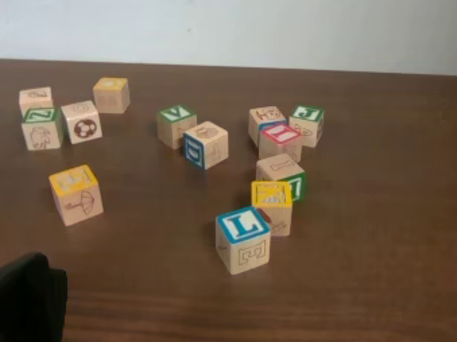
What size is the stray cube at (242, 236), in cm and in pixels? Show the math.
Physical size ~ 4.1 cm
Edges: (234, 212), (253, 268)
Size in pixels = sqrt((253 - 234)**2 + (268 - 212)**2) = 59 px
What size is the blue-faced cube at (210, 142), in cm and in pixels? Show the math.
Physical size ~ 4.4 cm
Edges: (185, 154), (227, 135)
Size in pixels = sqrt((227 - 185)**2 + (154 - 135)**2) = 46 px
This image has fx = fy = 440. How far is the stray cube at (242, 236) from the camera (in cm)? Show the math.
Distance = focal length * physical size / size in pixels = 440 * 4.1 / 59 = 30.6 cm
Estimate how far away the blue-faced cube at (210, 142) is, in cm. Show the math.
Distance = focal length * physical size / size in pixels = 440 * 4.4 / 46 = 42.1 cm
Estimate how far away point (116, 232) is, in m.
0.335
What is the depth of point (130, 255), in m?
0.315
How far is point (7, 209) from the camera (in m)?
0.351
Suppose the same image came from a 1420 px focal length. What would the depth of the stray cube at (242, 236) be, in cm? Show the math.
Distance = focal length * physical size / size in pixels = 1420 * 4.1 / 59 = 98.7 cm
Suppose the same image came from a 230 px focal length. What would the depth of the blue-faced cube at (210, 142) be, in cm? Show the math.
Distance = focal length * physical size / size in pixels = 230 * 4.4 / 46 = 22.0 cm
